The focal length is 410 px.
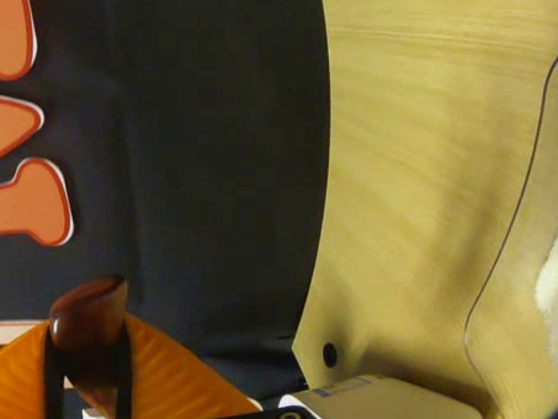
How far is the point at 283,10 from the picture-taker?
0.43m

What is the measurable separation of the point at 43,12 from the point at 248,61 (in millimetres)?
241

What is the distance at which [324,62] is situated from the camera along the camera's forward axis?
0.51 meters

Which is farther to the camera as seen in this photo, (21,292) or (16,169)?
(21,292)

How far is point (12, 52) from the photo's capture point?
0.29m

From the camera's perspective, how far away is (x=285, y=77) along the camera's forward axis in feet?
1.58

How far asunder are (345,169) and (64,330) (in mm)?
556

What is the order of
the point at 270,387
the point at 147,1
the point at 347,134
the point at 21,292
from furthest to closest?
1. the point at 270,387
2. the point at 347,134
3. the point at 21,292
4. the point at 147,1

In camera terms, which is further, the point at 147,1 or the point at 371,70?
the point at 371,70

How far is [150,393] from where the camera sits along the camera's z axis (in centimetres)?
7.4

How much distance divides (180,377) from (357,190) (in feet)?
1.76

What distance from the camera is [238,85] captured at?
1.467 feet

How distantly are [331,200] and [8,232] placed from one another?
0.49 meters

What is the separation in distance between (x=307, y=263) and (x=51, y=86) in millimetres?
531

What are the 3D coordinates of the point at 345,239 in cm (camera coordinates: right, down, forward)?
(11.5, 5.7, 66.1)

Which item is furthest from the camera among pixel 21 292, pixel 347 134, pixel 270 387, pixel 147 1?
pixel 270 387

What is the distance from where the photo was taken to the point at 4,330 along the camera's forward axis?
1.487ft

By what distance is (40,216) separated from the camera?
384 mm

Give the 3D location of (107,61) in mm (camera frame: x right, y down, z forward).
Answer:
(-166, -172, 347)

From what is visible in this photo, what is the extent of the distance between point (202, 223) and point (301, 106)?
0.715 feet

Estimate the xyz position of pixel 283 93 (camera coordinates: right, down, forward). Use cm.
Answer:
(1.3, -16.3, 49.2)

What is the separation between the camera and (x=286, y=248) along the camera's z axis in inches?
25.61
